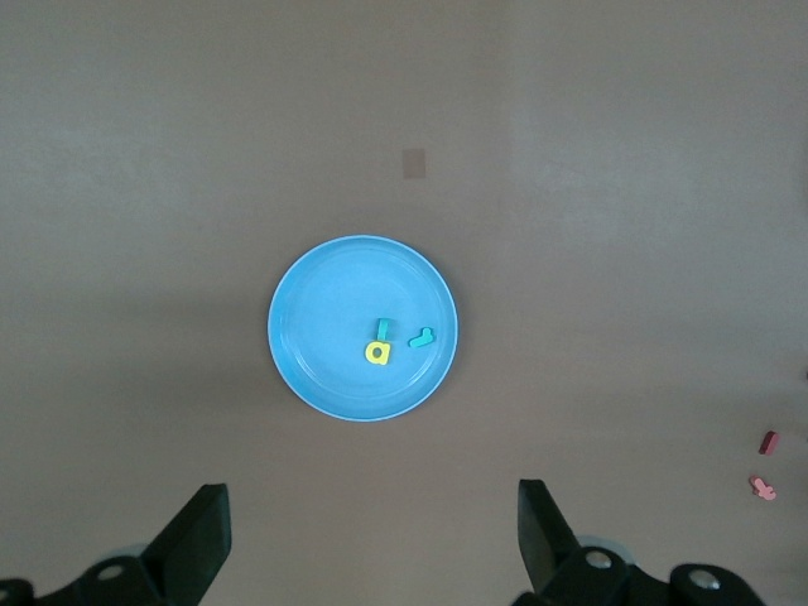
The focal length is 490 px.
Measured left/right from the fingertips, the blue plate at (349, 308) sits 5.3 cm left.
For the fingertips to be even with the blue plate at (349, 308), the arm must advance 36.6 cm.
The up/down offset of the blue plate at (349, 308) from the tool axis, in the gripper's frame, is 3.0 cm up.
